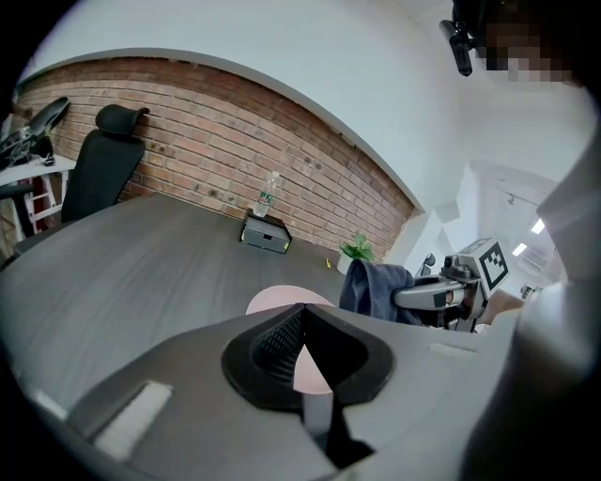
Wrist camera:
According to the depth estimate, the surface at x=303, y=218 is 84.2 cm from the camera.
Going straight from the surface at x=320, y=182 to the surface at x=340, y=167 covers 15.8 cm.
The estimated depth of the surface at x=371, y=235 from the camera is 109.2 cm.
